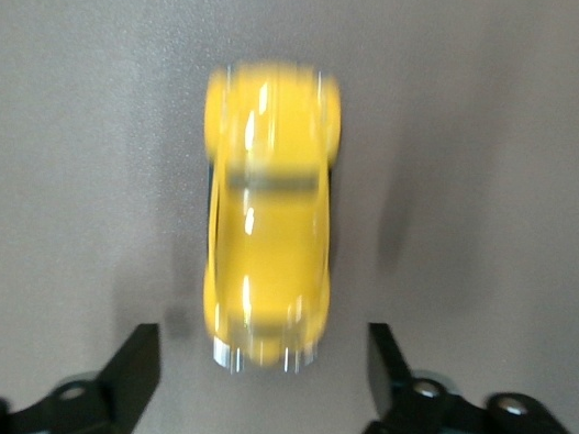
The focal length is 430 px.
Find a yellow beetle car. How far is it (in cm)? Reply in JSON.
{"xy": [271, 112], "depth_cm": 12.7}
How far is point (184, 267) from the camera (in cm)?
16.1
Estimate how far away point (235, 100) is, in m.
0.129
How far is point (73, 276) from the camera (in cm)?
15.8
